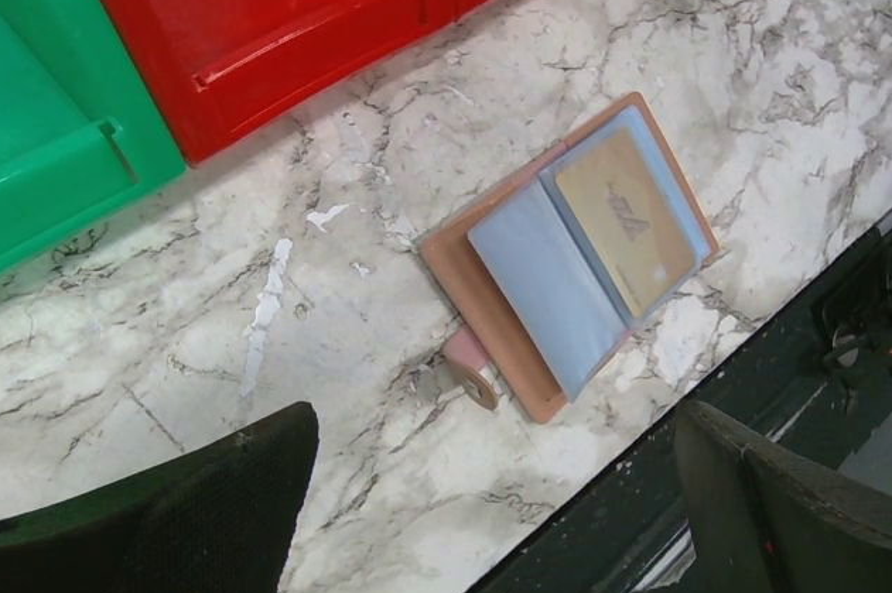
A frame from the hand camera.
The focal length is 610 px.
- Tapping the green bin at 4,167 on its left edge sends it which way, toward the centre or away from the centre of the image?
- Toward the centre.
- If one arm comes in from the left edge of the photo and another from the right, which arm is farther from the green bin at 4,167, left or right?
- Right.
